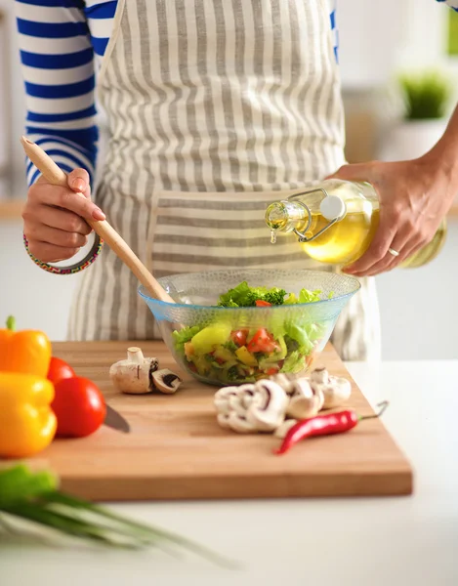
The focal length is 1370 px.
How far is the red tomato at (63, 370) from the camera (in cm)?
151.4
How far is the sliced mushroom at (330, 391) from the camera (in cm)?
148.1
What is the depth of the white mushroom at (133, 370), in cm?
156.1
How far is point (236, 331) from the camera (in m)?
1.566
